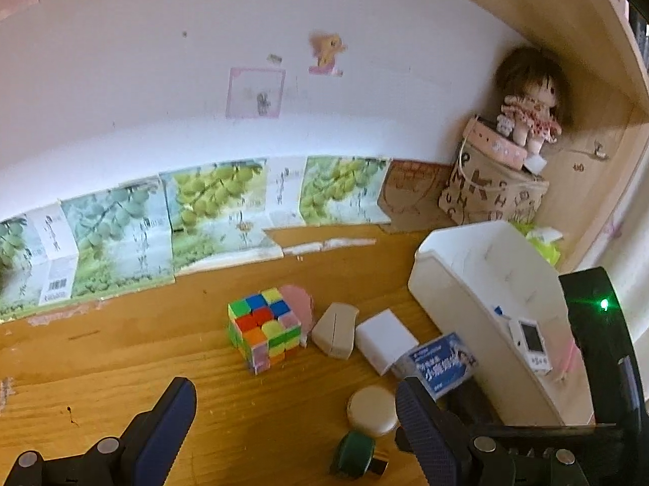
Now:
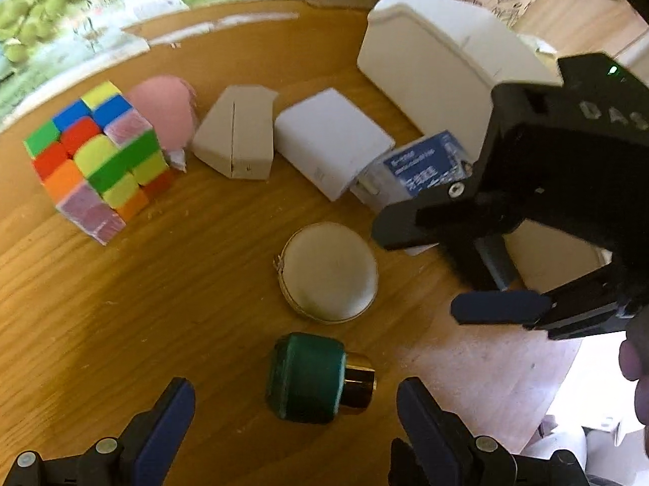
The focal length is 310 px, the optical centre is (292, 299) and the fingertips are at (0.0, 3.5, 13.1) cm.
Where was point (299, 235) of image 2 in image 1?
[360, 390]
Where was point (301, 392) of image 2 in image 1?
[349, 459]
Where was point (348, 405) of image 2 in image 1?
[372, 471]
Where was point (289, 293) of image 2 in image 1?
[350, 417]
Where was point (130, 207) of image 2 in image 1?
[276, 358]
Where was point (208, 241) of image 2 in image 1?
[313, 386]
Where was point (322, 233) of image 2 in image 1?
[372, 390]
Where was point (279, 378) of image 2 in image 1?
[339, 455]
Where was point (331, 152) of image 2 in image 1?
[383, 347]
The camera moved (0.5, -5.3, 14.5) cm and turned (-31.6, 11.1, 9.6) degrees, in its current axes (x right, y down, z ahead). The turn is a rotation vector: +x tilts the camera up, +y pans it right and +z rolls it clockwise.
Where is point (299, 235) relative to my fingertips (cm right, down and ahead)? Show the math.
In image 1: (360, 390)
Lens distortion: too large to triangulate
Depth by eye ≈ 15.4 cm
Right of the camera = (x − centre x) × depth ÷ focal length = (299 − 292) × 15.4 ÷ 310 = 0.3 cm
Down from the camera = (y − centre y) × depth ÷ focal length = (235 − 299) × 15.4 ÷ 310 = -3.2 cm
From the fingertips = (right, down, depth) − fingertips = (0.3, -3.2, 15.4) − (0.0, 3.5, 13.1) = (0.3, -6.7, 2.3) cm
Between the fingers? no
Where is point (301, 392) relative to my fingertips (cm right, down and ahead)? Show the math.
In image 1: (349, 459)
Lens distortion: too large to triangulate
Depth by eye ≈ 11.9 cm
Right of the camera = (x − centre x) × depth ÷ focal length = (301 − 292) × 11.9 ÷ 310 = 0.3 cm
Down from the camera = (y − centre y) × depth ÷ focal length = (392 − 299) × 11.9 ÷ 310 = 3.6 cm
From the fingertips = (right, down, depth) − fingertips = (0.3, 3.6, 11.9) − (0.0, 3.5, 13.1) = (0.3, 0.1, -1.2) cm
Between the fingers? yes
